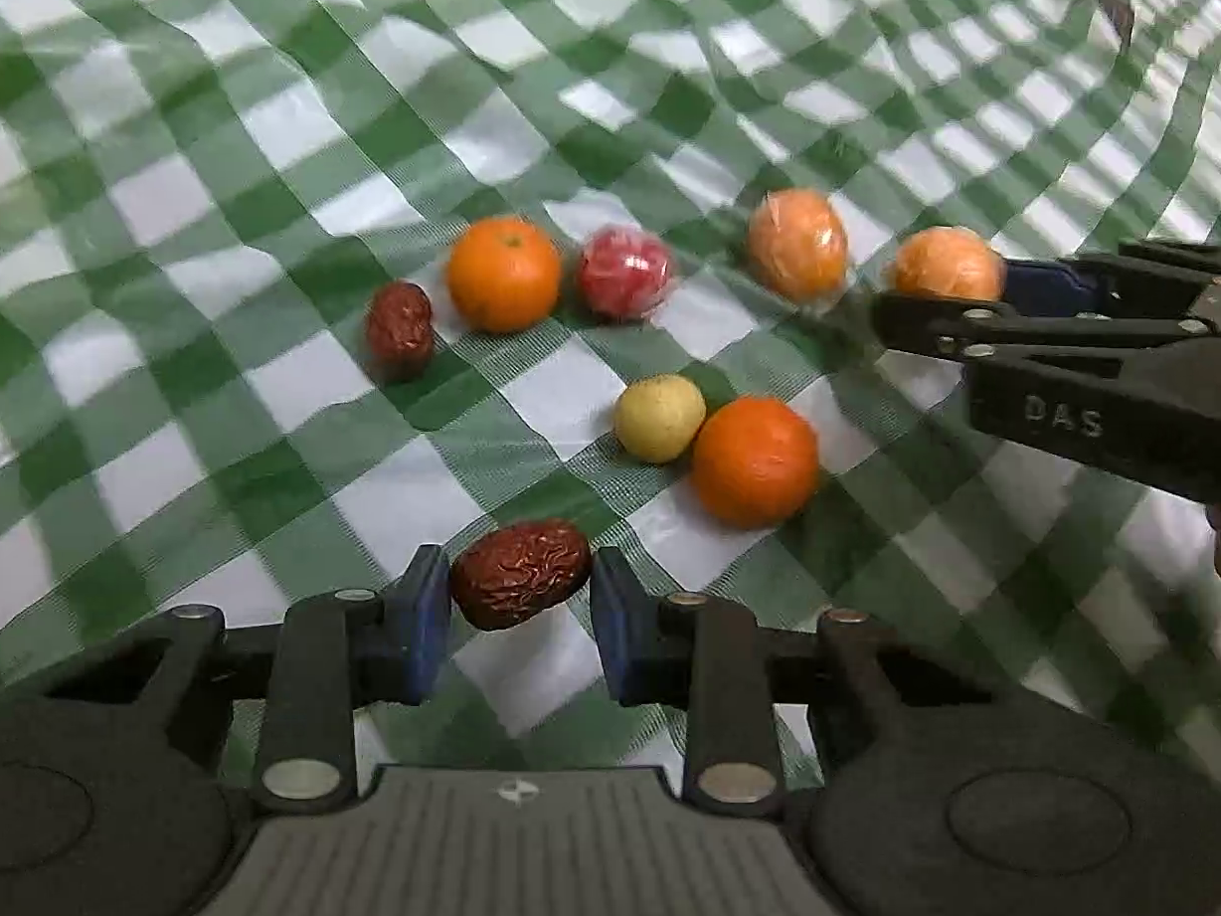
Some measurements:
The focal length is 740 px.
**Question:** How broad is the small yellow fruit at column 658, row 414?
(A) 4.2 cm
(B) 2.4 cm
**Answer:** B

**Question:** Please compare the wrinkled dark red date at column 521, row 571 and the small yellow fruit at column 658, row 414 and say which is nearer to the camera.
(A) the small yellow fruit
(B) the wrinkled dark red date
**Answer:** B

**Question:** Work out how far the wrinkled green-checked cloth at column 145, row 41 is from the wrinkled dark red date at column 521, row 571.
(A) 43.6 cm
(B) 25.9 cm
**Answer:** B

